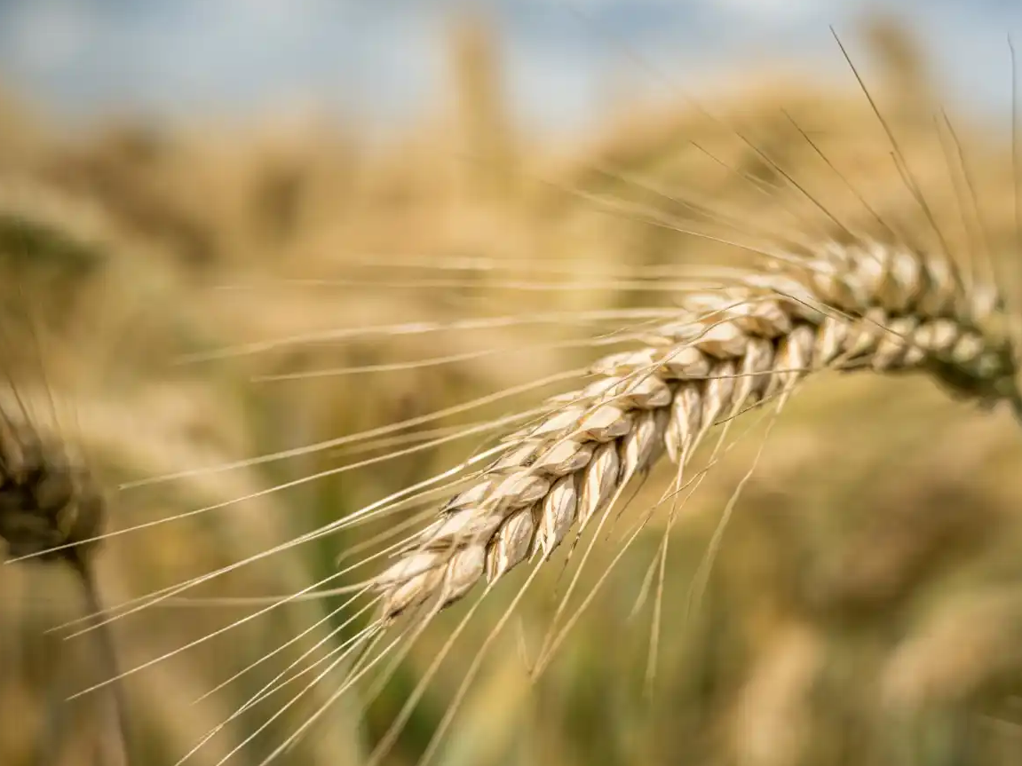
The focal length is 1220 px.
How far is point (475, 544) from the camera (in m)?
0.124
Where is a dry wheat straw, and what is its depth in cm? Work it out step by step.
Pixel: (704, 392)
Endpoints: (379, 579), (960, 275)
Span in pixels = sqrt((960 - 379)^2 + (579 - 275)^2) = 656 px
True span ≈ 8.0 cm
Depth = focal length * true span / span in pixels = 1220 * 8.0 / 656 = 14.9 cm
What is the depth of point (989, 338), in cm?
17.8
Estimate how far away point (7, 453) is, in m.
0.157
